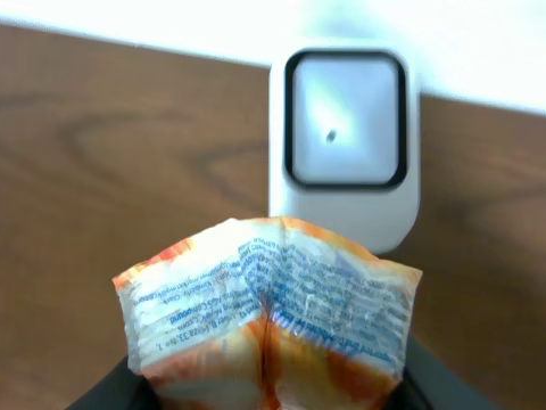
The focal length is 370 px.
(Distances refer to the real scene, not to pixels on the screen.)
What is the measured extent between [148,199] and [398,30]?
0.866 feet

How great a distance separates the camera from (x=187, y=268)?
0.075 metres

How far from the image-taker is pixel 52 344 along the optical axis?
246 mm

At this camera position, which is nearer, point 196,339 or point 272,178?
point 196,339

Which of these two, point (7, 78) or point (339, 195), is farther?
point (7, 78)

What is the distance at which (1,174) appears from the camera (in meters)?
0.288

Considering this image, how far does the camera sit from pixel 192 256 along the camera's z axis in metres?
0.077

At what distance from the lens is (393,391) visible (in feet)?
0.220

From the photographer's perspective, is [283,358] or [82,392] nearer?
[283,358]

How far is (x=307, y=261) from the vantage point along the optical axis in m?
0.076

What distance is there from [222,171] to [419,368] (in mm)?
244

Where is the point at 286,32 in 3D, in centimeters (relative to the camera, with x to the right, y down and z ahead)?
(1.1, -15.2, 32.4)

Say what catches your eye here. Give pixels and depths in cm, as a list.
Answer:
- white barcode scanner [345, 120]: 22.3 cm
- white wall [133, 17]: 32.5 cm
- snack packet [269, 302]: 6.9 cm

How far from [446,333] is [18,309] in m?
0.298

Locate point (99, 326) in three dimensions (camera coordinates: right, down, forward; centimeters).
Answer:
(-11.9, 8.3, 25.1)

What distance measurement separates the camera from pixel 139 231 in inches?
10.80

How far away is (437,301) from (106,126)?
29.1 centimetres

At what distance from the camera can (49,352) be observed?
244 millimetres
